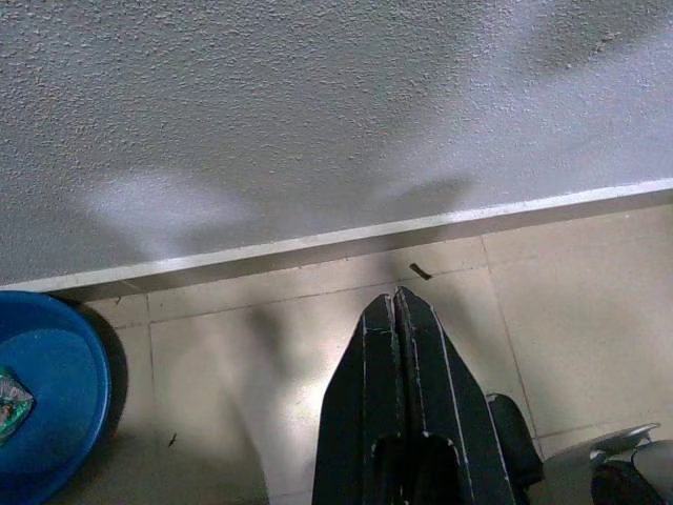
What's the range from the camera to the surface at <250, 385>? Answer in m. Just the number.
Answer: 0.688
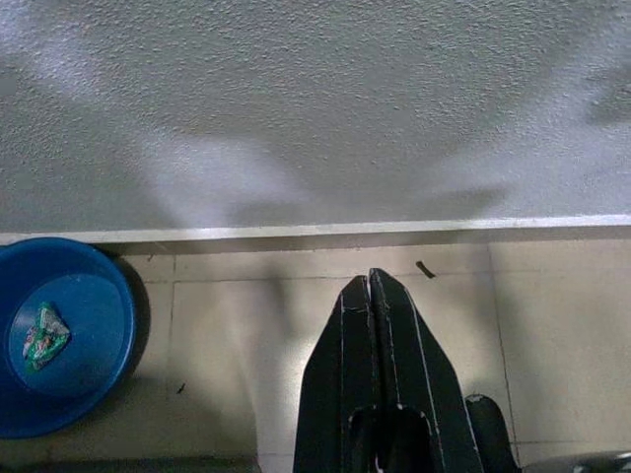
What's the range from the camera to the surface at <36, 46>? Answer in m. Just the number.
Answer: 0.248
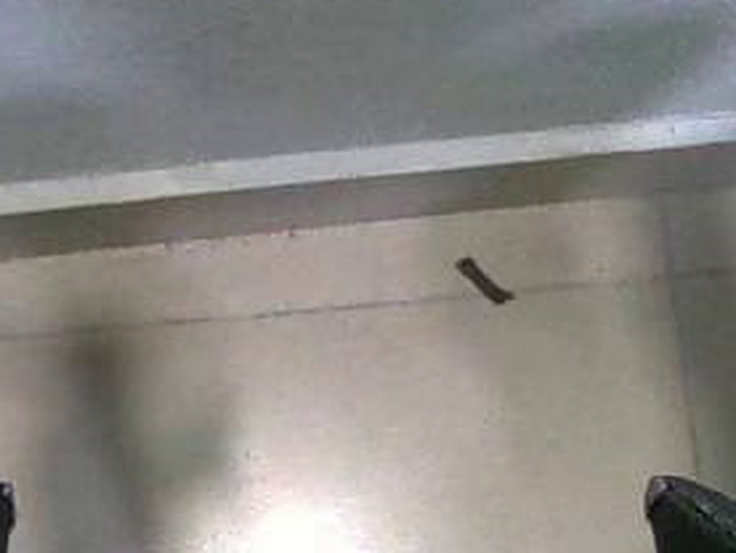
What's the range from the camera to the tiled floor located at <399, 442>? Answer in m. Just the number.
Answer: 0.708
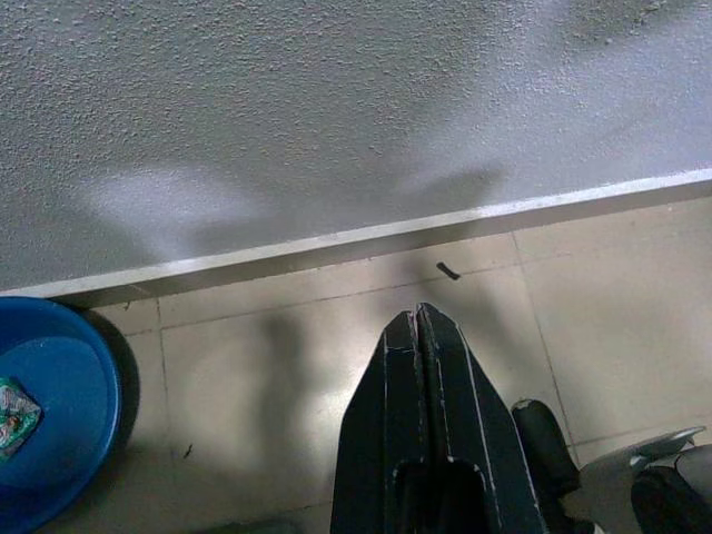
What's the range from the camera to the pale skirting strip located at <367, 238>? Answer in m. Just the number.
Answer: 0.632
